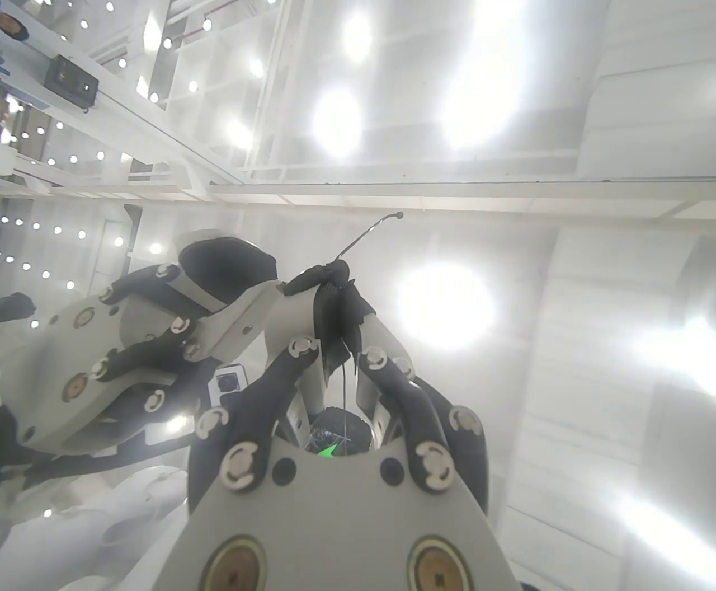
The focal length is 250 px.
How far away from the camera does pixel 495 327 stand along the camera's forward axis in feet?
10.09

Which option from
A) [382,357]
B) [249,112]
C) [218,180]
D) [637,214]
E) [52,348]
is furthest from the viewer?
[218,180]

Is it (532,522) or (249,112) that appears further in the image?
(249,112)

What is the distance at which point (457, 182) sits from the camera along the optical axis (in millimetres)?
3088

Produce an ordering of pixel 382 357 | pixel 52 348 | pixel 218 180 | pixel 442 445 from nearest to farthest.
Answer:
pixel 442 445
pixel 382 357
pixel 52 348
pixel 218 180

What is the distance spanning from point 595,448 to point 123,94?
7.98 meters

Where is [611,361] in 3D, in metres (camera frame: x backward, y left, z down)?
(-2.598, -2.785, 0.710)

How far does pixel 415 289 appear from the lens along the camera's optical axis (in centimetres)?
352.4

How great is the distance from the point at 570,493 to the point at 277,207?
5.51 meters

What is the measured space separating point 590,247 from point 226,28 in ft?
21.22

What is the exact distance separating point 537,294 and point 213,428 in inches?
145.70

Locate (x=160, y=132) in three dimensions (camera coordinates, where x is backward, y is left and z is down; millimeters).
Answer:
(-4406, 3256, -2847)

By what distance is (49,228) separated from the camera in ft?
18.95

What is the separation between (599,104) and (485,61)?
1345 millimetres

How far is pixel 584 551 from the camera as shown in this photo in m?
2.47

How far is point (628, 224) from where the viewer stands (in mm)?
2671

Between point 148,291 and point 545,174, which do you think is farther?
point 545,174

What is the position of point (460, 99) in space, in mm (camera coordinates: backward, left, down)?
(-3148, -1460, -2444)

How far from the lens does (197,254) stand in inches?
5.51

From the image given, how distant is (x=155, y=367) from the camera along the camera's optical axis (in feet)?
0.39

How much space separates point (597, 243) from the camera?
276.3 cm

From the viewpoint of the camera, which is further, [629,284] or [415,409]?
[629,284]

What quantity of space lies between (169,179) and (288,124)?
9.658 feet
